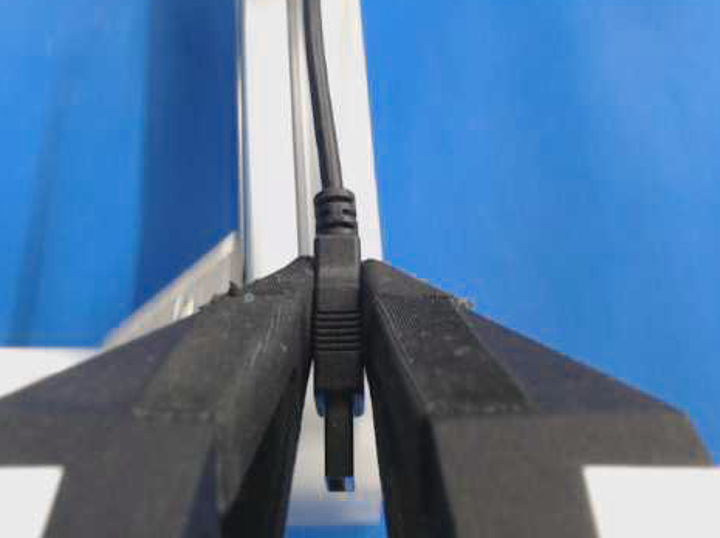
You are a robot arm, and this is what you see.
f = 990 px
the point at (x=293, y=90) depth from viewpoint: 22.3 centimetres
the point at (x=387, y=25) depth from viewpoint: 28.3 centimetres
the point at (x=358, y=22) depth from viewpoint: 23.1 centimetres
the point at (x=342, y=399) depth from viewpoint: 15.1 centimetres
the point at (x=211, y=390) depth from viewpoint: 8.4 centimetres
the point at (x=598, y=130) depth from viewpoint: 27.9 centimetres
